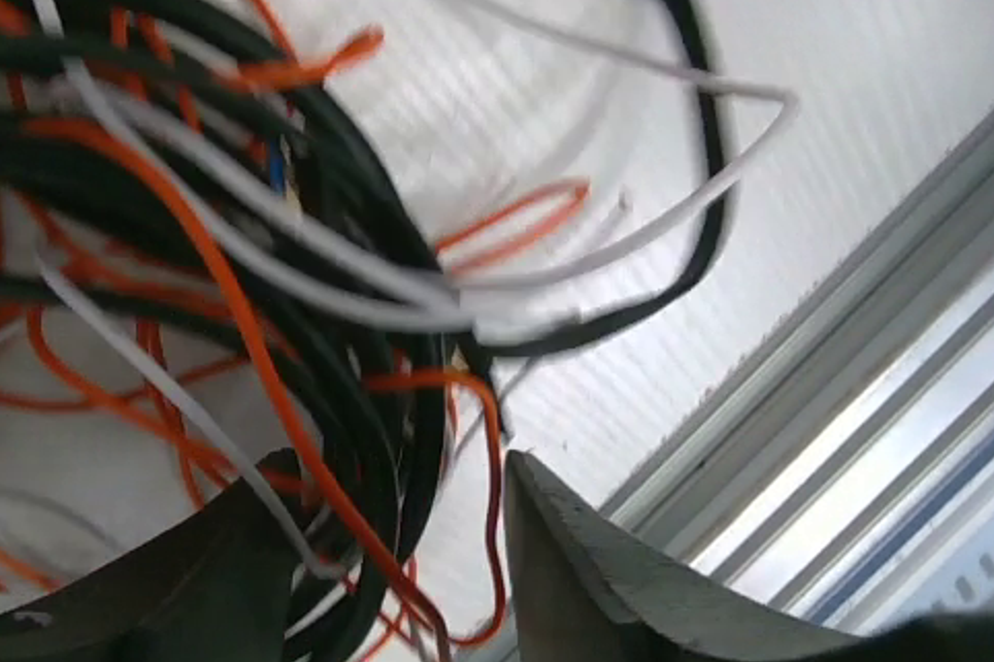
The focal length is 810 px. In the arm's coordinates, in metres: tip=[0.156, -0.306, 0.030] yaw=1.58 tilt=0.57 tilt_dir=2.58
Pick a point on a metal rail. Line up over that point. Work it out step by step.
Metal rail: at (898, 407)
Spot straight below the gripper: (379, 475)
Error right in the image ≈ 0.156 m
Error up in the image ≈ -0.018 m (measured parallel to the ground, though from here the point appears above the landing spot)
Image right, in the arm's axes = (cos(yaw), sin(yaw)) = (cos(1.58), sin(1.58)) = (-0.009, 1.000)
Image up, in the arm's axes = (-sin(yaw), cos(yaw)) = (-1.000, -0.009)
Move = error right · image right + error up · image up = 0.156 · (-0.009, 1.000) + (-0.018) · (-1.000, -0.009) = (0.017, 0.156) m
New position = tip + move = (0.156, -0.306) + (0.017, 0.156) = (0.173, -0.150) m
Length of the move = √(0.017² + 0.156²) = 0.157 m
Lined up before the move (within 0.02 m)? 0.157 ≥ 0.02, so no
